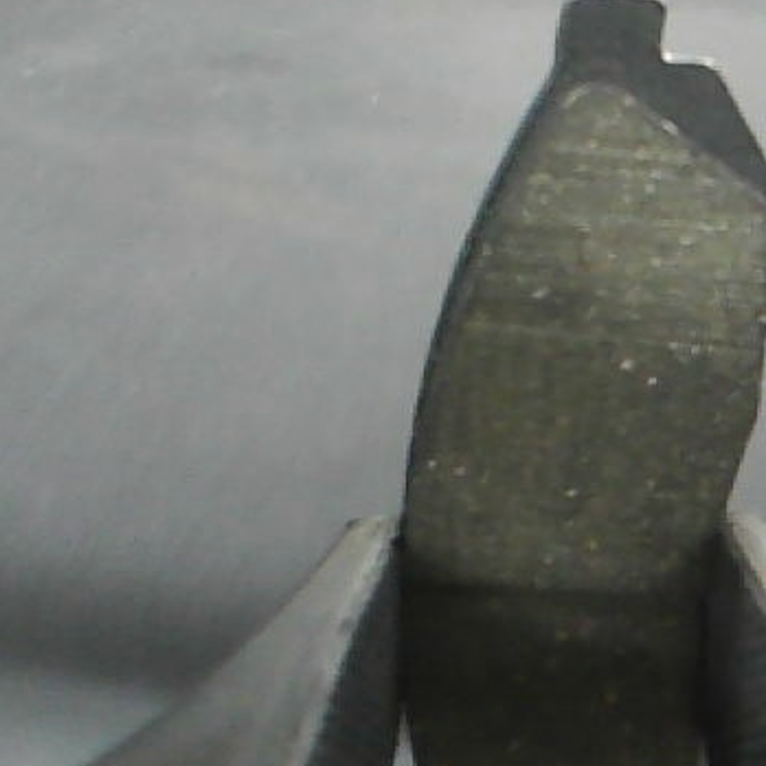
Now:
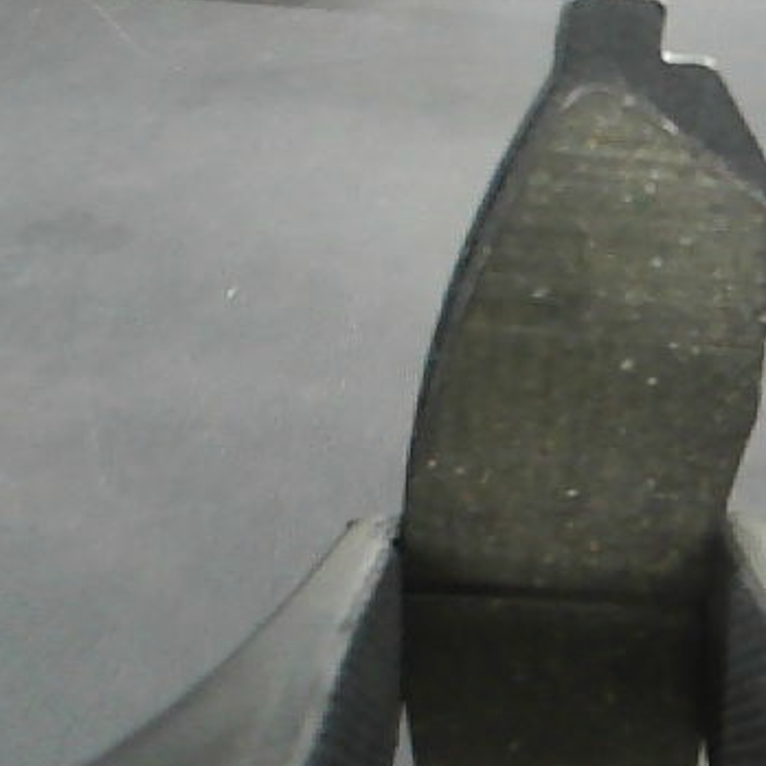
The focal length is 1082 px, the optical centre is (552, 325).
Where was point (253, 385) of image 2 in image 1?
[403, 143]
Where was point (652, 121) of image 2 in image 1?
moved
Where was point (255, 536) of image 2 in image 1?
[424, 217]
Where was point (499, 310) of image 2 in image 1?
moved
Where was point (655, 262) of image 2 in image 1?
moved
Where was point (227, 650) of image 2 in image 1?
[419, 268]
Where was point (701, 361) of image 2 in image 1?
moved
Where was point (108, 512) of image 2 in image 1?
[320, 206]
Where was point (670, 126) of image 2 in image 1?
moved
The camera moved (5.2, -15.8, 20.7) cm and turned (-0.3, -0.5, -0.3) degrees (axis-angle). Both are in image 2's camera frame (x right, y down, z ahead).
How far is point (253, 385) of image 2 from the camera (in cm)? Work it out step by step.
In image 1: (403, 143)
Lens distortion: small
Without the rotation = (403, 143) rotated by (0.3, 0.5, 0.3) degrees = (413, 137)
Shift in y = 137 − 385 = -248 px
Pixels from centre = 137 − 325 = -188 px
Depth = (focal length × move down − pixels from centre × move ahead) ÷ shift = (1082 × (-15.8) − (-188) × 20.7) ÷ (-248) = (-17095.6 − (-3891.6)) ÷ (-248) = -13204 ÷ (-248) = 53.2 cm
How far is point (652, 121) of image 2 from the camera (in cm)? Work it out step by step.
In image 1: it moved, so can't triangulate
Depth by eye ≈ 11.8 cm
